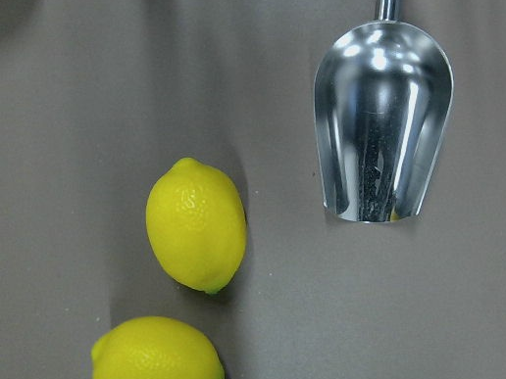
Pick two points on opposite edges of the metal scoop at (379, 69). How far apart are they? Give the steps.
Actual span ~ 9.1 cm
Endpoints: (318, 69), (450, 69)
Span in pixels = 450 - 318 = 132 px
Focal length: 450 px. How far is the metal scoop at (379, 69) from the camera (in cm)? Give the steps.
Distance = focal length * actual span / span in pixels = 450 * 9.1 / 132 = 31.0 cm
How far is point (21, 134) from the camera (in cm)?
34.5
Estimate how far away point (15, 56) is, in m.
0.347
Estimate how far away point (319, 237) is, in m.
0.348
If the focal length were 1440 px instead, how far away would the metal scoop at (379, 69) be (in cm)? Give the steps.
Distance = focal length * actual span / span in pixels = 1440 * 9.1 / 132 = 99.3 cm
